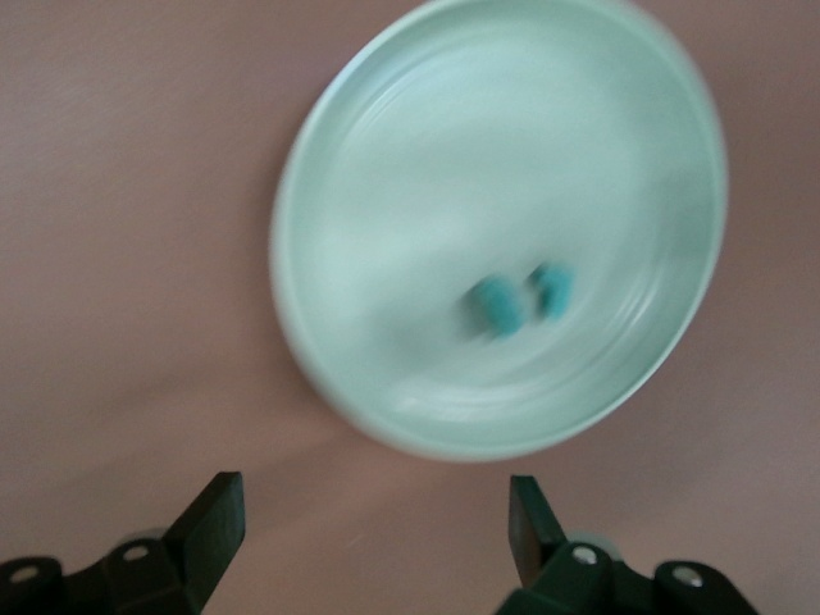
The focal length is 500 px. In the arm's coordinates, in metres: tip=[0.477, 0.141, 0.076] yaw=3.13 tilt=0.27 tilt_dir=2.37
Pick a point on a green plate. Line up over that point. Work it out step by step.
Green plate: pixel (502, 137)
Going straight down, the gripper lands at: (361, 410)
Offset right in the image: about 0.068 m
Offset up in the image: about 0.113 m
Image right, in the arm's axes = (cos(yaw), sin(yaw)) = (cos(3.13), sin(3.13)) = (-1.000, 0.012)
Image up, in the arm's axes = (-sin(yaw), cos(yaw)) = (-0.012, -1.000)
Move = offset right * image right + offset up * image up = 0.068 * (-1.000, 0.012) + 0.113 * (-0.012, -1.000) = (-0.069, -0.112) m
Goal = tip + move = (0.477, 0.141) + (-0.069, -0.112) = (0.408, 0.029) m
Distance to move = sqrt((-0.069)^2 + (-0.112)^2) = 0.132 m
Lined up already (within 0.02 m)? 0.132 >= 0.02, so no
